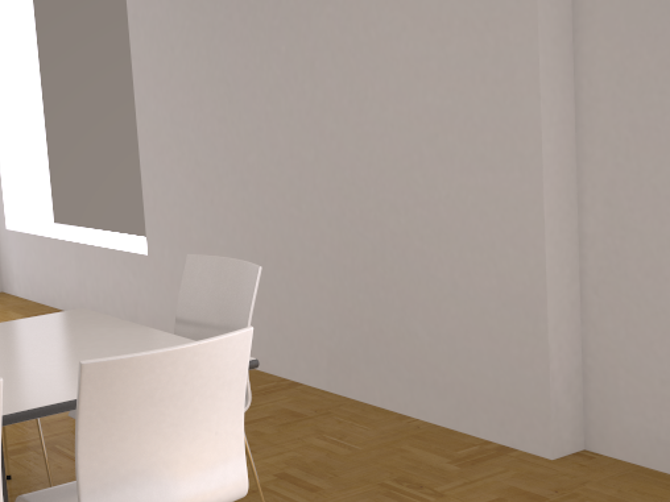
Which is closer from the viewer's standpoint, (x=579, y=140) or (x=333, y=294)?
(x=579, y=140)

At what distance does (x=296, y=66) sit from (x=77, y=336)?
2.17m

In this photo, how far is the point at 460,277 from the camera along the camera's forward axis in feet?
16.0

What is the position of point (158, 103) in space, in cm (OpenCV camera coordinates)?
(-102, -85, 670)

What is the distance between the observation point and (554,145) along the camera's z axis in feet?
14.6

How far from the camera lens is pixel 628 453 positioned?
4534 mm

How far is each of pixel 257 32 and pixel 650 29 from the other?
2210 millimetres

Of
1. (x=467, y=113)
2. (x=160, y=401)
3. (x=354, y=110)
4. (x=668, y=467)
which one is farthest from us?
(x=354, y=110)

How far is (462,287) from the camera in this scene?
16.0ft

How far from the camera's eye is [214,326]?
4032 millimetres

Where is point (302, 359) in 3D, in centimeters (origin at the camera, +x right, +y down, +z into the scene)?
(-16, 54, 588)

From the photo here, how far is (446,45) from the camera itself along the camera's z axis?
4748 mm

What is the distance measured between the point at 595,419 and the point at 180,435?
2.27m

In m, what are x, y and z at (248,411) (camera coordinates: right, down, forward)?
(-0.41, 0.75, 5.46)

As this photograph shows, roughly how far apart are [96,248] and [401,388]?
10.1ft

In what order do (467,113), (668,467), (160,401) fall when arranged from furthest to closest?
(467,113) > (668,467) > (160,401)

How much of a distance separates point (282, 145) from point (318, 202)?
1.24 feet

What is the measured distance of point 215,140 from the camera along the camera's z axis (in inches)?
246

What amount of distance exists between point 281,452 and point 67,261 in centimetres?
368

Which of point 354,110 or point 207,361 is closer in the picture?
point 207,361

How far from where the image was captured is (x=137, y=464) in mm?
2804

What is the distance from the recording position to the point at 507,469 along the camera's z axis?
4.51 m

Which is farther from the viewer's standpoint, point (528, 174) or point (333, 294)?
point (333, 294)
